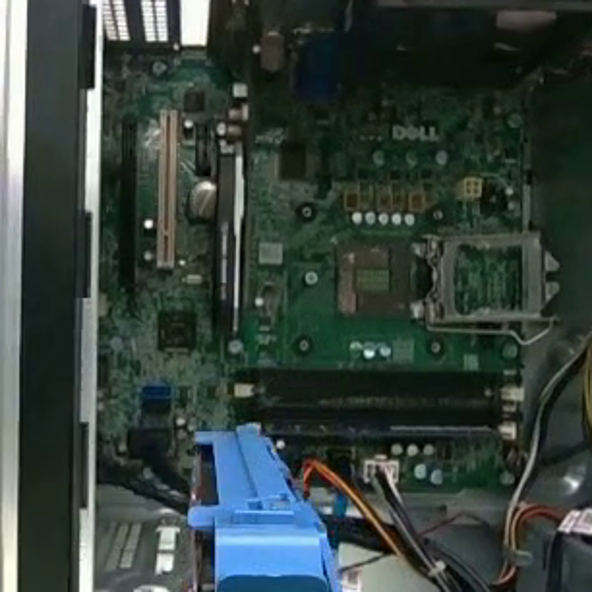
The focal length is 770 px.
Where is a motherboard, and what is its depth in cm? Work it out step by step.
Pixel: (320, 275)
Edges: (292, 463), (333, 100)
Apparent size = sqrt((333 - 292)^2 + (463 - 100)^2) = 365 px
Actual size ≈ 20.5 cm
Depth = focal length * actual size / apparent size = 770 * 20.5 / 365 = 43.2 cm
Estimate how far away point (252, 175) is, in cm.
43.3
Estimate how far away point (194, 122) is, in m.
0.427
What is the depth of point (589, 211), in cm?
37.9
